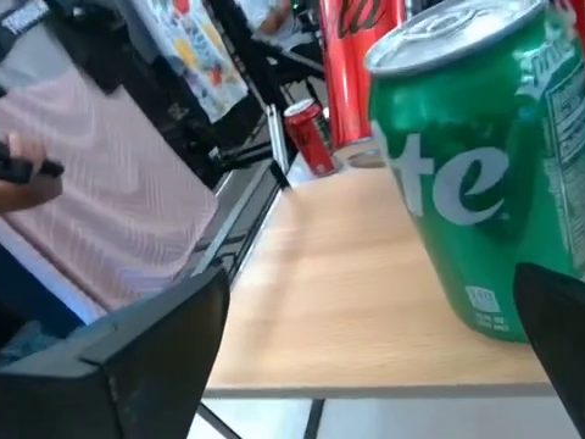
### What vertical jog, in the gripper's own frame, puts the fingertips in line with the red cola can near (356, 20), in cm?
Shift 8.1 cm up.

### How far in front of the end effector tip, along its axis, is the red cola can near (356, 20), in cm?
14.4 cm or so.

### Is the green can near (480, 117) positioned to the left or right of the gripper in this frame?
Right for the green can near (480, 117).

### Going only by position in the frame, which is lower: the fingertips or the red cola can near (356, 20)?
The fingertips are lower in the frame.

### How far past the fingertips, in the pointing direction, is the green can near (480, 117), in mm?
The green can near (480, 117) is 14 mm ahead.

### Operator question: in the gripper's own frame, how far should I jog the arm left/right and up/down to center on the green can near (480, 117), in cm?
The gripper should go 2.9 cm right and 4.3 cm up.

